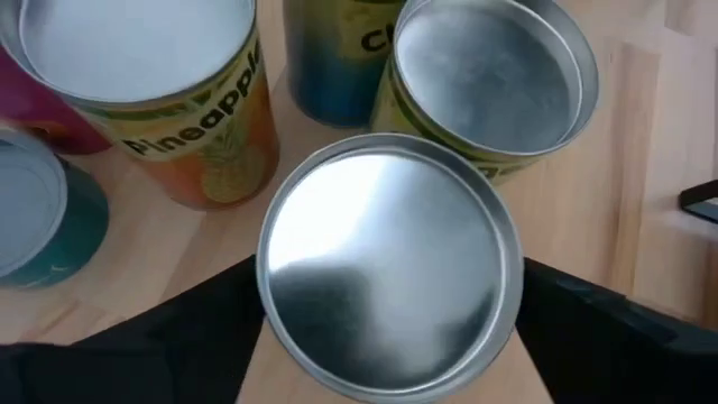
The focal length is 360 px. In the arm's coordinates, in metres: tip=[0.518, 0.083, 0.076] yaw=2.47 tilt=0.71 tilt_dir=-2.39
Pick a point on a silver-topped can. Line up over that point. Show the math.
Silver-topped can: at (387, 264)
Going straight down, the gripper lands at: (392, 265)
Gap right in the image ≈ -0.006 m
Gap up in the image ≈ -0.004 m
Image right, in the arm's axes = (cos(yaw), sin(yaw)) = (cos(2.47), sin(2.47)) = (-0.783, 0.622)
Image up, in the arm's axes = (-sin(yaw), cos(yaw)) = (-0.622, -0.783)
Move = gap right × image right + gap up × image up = -0.006 × (-0.783, 0.622) + (-0.004) × (-0.622, -0.783) = (0.007, -0.001) m
Target = tip + move = (0.518, 0.083) + (0.007, -0.001) = (0.525, 0.082) m
Length of the move = √(0.007² + (-0.001)²) = 0.007 m
Lined up already (within 0.02 m)? 0.007 < 0.02, so yes
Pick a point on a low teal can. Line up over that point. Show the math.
Low teal can: at (34, 213)
Going straight down, the gripper lands at: (392, 265)
Gap right in the image ≈ -0.139 m
Gap up in the image ≈ 0.027 m
Image right, in the arm's axes = (cos(yaw), sin(yaw)) = (cos(2.47), sin(2.47)) = (-0.783, 0.622)
Image up, in the arm's axes = (-sin(yaw), cos(yaw)) = (-0.622, -0.783)
Move = gap right × image right + gap up × image up = -0.139 × (-0.783, 0.622) + 0.027 × (-0.622, -0.783) = (0.092, -0.108) m
Target = tip + move = (0.518, 0.083) + (0.092, -0.108) = (0.610, -0.025) m
Length of the move = √(0.092² + (-0.108)²) = 0.142 m
Lined up already (within 0.02 m)? 0.142 ≥ 0.02, so no
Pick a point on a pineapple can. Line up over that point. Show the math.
Pineapple can: at (146, 67)
Going straight down, the gripper lands at: (392, 265)
Gap right in the image ≈ -0.073 m
Gap up in the image ≈ 0.050 m
Image right, in the arm's axes = (cos(yaw), sin(yaw)) = (cos(2.47), sin(2.47)) = (-0.783, 0.622)
Image up, in the arm's axes = (-sin(yaw), cos(yaw)) = (-0.622, -0.783)
Move = gap right × image right + gap up × image up = -0.073 × (-0.783, 0.622) + 0.050 × (-0.622, -0.783) = (0.026, -0.085) m
Target = tip + move = (0.518, 0.083) + (0.026, -0.085) = (0.544, -0.002) m
Length of the move = √(0.026² + (-0.085)²) = 0.089 m
Lined up already (within 0.02 m)? 0.089 ≥ 0.02, so no
